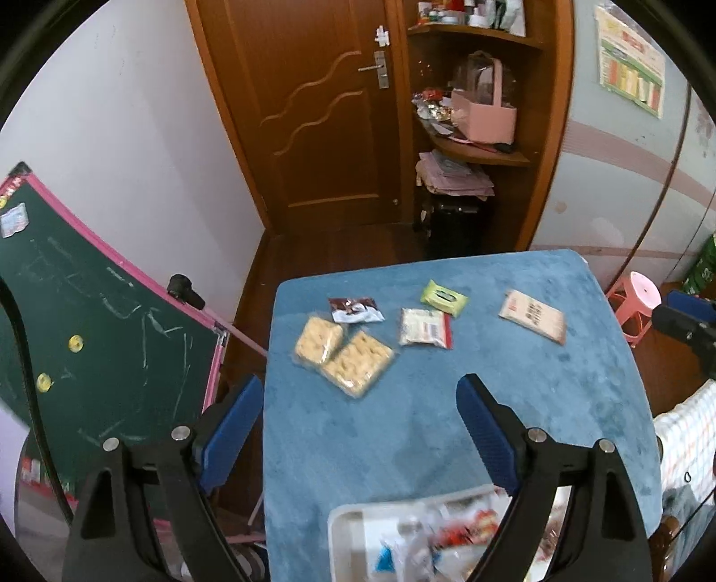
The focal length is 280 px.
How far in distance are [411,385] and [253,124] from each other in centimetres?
138.6

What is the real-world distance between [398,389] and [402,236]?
1292mm

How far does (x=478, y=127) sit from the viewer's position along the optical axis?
699mm

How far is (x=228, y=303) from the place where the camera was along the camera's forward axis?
1211 mm

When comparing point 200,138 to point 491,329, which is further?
point 200,138

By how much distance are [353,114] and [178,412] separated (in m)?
1.348

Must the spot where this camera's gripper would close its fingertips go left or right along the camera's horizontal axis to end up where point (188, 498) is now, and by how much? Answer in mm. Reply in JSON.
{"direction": "left", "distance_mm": 40}

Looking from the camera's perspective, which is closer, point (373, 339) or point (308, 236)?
point (373, 339)

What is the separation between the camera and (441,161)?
41.36 inches

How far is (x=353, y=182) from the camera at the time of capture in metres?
1.426

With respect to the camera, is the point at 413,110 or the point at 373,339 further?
the point at 413,110

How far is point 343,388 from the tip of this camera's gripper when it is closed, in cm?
25.3

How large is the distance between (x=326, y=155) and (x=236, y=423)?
4.766 ft

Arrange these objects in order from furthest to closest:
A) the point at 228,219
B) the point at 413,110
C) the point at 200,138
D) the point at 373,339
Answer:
the point at 228,219, the point at 413,110, the point at 200,138, the point at 373,339

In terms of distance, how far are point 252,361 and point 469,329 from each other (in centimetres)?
103.5

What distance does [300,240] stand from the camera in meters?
1.630

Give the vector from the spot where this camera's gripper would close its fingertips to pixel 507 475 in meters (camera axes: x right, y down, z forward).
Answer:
(0.045, 0.016, -0.070)

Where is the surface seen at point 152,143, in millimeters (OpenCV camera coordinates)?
(-704, -554, 634)

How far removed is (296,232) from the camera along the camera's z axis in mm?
1693

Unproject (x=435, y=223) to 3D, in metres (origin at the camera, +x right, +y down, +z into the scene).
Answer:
(0.356, -0.359, 1.163)

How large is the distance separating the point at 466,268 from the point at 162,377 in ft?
2.135

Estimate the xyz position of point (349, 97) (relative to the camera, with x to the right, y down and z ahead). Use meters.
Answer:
(-0.030, -0.958, 1.016)

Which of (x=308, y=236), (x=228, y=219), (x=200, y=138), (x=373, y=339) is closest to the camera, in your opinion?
(x=373, y=339)

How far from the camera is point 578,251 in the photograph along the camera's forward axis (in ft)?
2.940

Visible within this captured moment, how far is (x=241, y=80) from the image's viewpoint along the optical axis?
2.940ft

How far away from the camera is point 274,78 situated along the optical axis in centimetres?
91.1

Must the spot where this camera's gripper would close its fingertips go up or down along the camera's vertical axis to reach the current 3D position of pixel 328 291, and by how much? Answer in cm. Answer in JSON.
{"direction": "up", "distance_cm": 5.7}
